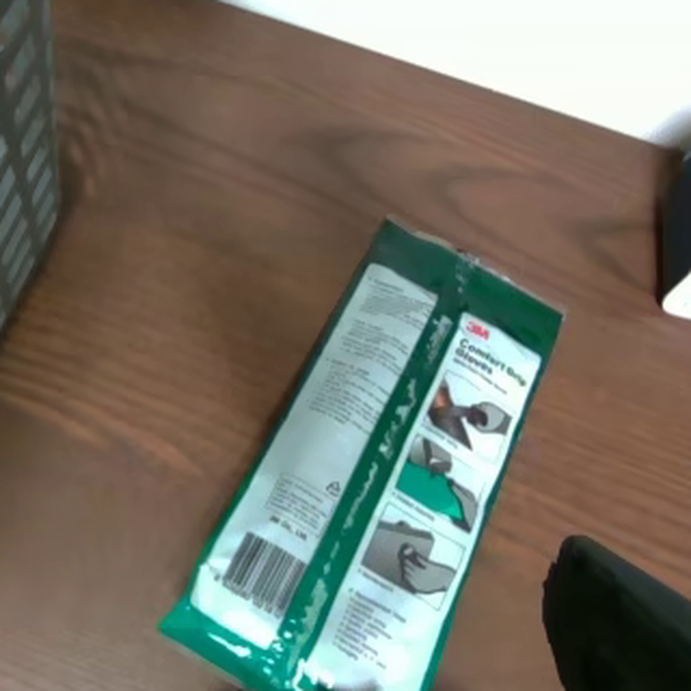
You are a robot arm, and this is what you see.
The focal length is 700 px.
Q1. Before grasping the packet located at (312, 610), should you move the gripper right? Return JSON.
A1. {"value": true}

Q2. How should I move — left/right, up/down — so the gripper aims at the barcode located at (262, 575)? In cm, please. Roughly is fine. Return JSON. Use signs: + is left and down.
A2. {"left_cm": 0, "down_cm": 21}

Q3. Moving forward 9.2cm along where it's aimed, does the hand stay short of the packet located at (312, 610)? Return JSON.
A3. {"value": true}

Q4. Along the gripper's pointing direction, how far is the fingertip plane from the barcode located at (262, 575)? In cm, please. Roughly is fine. Return JSON.
A4. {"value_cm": 20}

